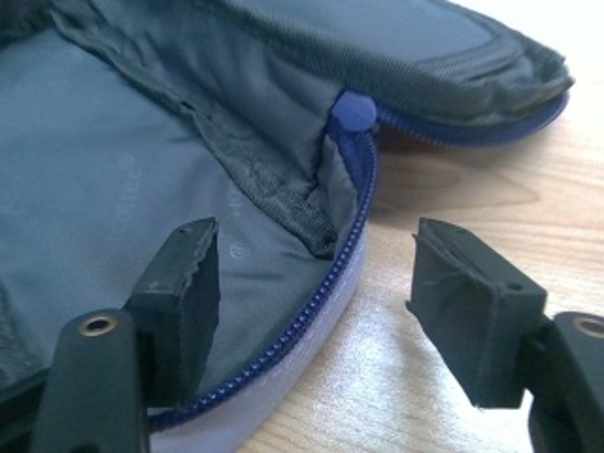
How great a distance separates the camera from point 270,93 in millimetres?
139

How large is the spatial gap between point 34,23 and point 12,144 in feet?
0.250

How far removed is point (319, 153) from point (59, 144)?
111mm

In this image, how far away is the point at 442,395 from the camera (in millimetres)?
112

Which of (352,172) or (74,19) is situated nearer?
(352,172)

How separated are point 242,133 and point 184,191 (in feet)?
0.101

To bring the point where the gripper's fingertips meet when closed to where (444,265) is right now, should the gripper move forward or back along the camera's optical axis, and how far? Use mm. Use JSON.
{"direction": "back", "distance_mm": 29}

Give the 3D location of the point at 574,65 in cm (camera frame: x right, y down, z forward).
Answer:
(11.0, -6.5, 17.0)

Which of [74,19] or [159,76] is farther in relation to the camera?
[74,19]

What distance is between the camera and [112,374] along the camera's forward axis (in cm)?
5.5

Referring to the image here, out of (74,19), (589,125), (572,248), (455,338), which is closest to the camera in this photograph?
(455,338)

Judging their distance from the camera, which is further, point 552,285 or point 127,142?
point 127,142

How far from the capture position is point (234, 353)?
9.8cm

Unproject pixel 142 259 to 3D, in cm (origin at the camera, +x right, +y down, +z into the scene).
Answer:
(-4.9, 1.0, 12.3)

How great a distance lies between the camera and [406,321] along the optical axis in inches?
4.85

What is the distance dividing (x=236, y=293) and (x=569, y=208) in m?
0.111

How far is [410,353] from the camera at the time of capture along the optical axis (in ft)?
0.389

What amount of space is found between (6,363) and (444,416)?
0.370 ft

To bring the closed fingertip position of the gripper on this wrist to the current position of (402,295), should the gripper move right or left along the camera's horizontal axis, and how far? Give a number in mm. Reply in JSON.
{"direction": "right", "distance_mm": 27}

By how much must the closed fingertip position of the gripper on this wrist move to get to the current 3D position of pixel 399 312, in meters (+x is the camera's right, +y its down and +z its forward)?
(0.026, 0.019, 0.012)

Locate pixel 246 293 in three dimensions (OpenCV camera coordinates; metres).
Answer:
(-0.016, 0.019, 0.119)

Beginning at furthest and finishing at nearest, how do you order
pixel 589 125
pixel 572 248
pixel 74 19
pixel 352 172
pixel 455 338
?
pixel 74 19, pixel 589 125, pixel 572 248, pixel 352 172, pixel 455 338

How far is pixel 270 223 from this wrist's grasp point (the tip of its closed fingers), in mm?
19

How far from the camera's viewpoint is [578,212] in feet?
0.449

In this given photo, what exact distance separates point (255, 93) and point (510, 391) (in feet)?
0.375

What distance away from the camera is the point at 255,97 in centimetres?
14.2

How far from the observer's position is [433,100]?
118 millimetres
